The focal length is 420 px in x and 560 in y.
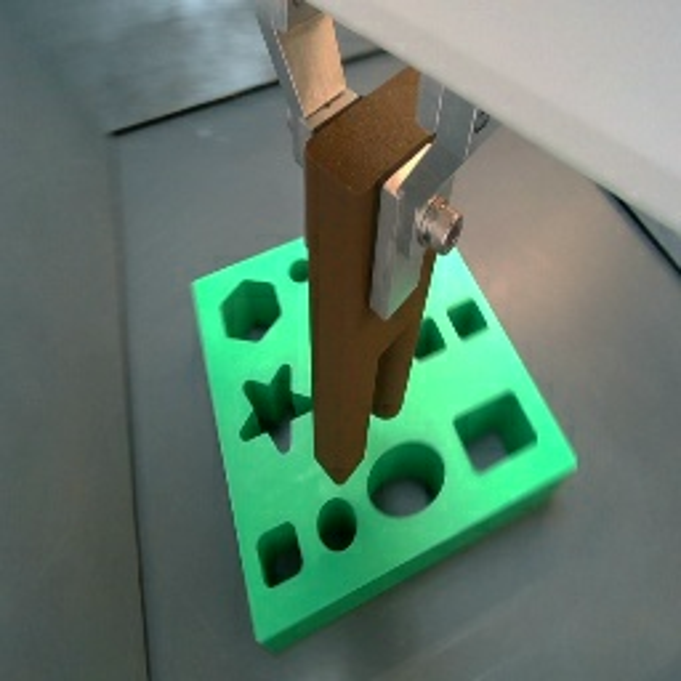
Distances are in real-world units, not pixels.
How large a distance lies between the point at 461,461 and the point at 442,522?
0.119 ft

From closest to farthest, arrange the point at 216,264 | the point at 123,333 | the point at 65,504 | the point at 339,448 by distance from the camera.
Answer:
the point at 339,448
the point at 65,504
the point at 123,333
the point at 216,264

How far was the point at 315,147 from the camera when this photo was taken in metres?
0.119

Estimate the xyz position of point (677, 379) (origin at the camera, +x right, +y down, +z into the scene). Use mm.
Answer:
(304, 24, 364)

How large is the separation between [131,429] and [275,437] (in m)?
0.130

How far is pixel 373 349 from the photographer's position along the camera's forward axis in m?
0.167

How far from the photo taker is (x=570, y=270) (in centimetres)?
42.3

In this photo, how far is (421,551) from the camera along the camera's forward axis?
0.265 m

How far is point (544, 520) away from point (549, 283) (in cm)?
18.6

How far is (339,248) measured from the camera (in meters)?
0.127

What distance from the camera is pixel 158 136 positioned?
1.810 feet

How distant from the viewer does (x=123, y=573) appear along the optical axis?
0.978ft

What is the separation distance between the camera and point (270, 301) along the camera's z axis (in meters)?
0.382

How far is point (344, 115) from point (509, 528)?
280 mm

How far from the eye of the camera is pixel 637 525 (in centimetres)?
31.3

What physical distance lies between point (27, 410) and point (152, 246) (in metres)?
0.201

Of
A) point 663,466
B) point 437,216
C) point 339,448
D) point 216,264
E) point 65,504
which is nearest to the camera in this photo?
point 437,216

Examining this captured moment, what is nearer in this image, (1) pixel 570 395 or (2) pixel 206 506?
(2) pixel 206 506

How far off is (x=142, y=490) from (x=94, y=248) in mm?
207

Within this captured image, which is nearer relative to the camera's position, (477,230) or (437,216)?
(437,216)

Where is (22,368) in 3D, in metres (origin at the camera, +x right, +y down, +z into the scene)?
(-0.235, 0.014, 0.313)

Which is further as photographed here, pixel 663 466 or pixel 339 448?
pixel 663 466

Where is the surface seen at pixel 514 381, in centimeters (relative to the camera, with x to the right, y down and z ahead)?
(13.8, 2.2, 31.4)
